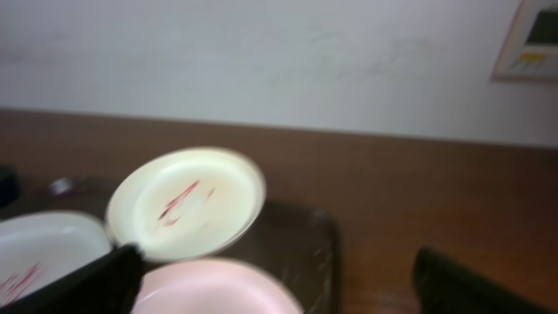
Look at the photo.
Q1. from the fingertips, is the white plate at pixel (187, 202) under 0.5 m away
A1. Yes.

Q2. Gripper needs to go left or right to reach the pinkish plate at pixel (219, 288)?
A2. left

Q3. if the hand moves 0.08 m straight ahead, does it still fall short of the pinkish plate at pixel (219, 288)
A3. Yes.

